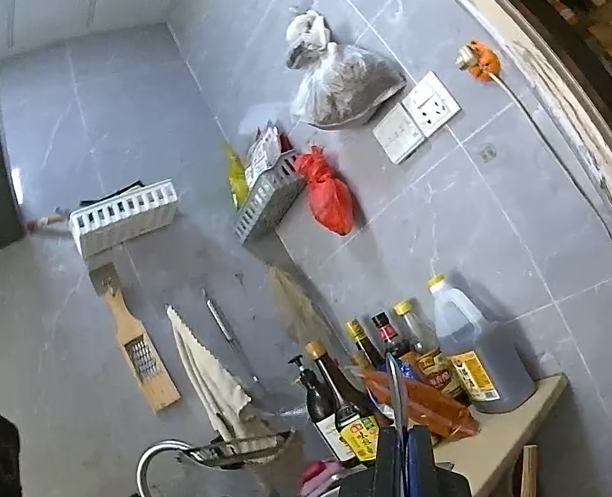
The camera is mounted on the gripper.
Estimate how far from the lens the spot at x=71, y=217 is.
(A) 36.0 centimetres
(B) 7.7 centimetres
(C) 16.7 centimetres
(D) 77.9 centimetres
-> D
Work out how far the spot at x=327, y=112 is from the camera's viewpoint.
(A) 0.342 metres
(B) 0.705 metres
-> B
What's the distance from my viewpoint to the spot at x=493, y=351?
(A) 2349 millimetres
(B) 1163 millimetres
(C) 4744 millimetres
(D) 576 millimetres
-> D
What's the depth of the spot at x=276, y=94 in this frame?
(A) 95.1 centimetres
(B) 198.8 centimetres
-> A
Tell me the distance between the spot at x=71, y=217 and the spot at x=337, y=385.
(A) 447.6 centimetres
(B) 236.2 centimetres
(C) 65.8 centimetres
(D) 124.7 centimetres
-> C
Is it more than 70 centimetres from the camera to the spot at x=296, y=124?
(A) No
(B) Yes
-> B
